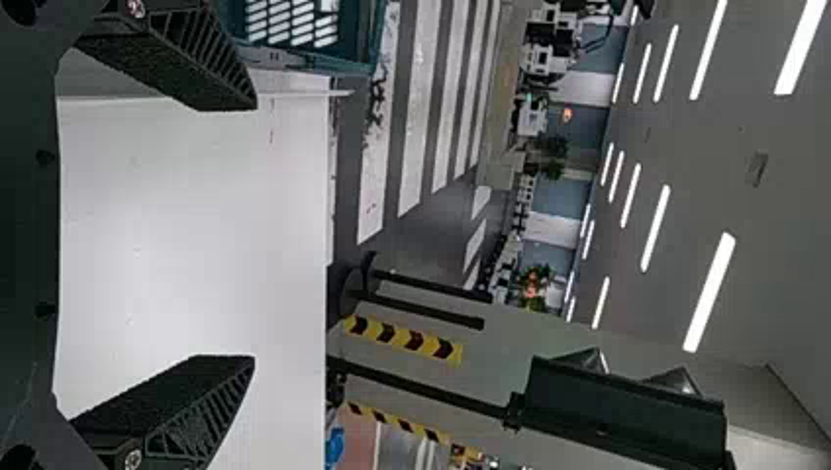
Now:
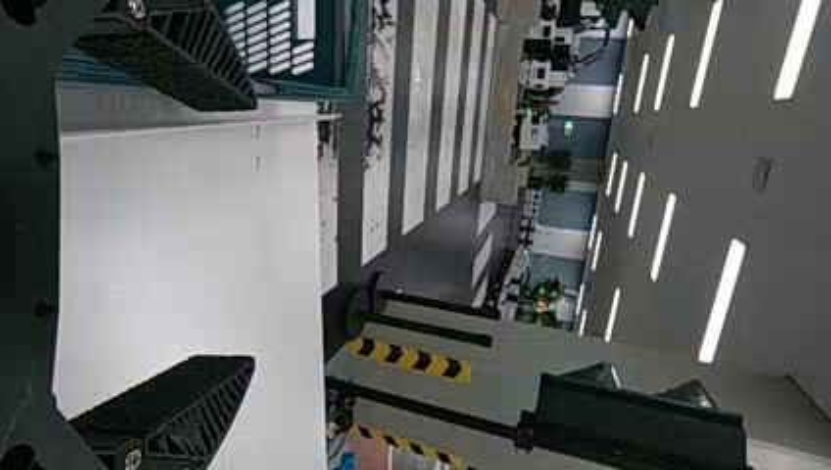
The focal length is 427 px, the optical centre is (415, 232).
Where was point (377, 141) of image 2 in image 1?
[377, 120]
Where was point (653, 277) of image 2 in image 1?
[643, 268]
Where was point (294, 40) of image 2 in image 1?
[318, 12]
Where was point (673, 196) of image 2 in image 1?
[667, 188]
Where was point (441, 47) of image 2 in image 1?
[445, 27]
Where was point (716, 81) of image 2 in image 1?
[717, 74]
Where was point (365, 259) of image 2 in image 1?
[360, 239]
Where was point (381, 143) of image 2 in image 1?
[380, 123]
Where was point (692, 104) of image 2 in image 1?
[692, 97]
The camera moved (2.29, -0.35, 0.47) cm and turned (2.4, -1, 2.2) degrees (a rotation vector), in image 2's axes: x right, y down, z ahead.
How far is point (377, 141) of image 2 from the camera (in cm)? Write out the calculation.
Same point in image 1: (377, 120)
Lens distortion: small
Without the rotation = (377, 120) rotated by (-2.4, 1, -2.2) degrees = (381, 140)
Parallax in x = 381 - 377 = 4 px, too small to triangulate
Depth ≈ 269.3 cm
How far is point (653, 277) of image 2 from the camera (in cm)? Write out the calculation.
Same point in image 1: (643, 268)
Lens distortion: small
Without the rotation = (643, 268) rotated by (-2.4, 1, -2.2) degrees = (655, 277)
Parallax in x = 655 - 653 = 2 px, too small to triangulate
Depth ≈ 599.9 cm
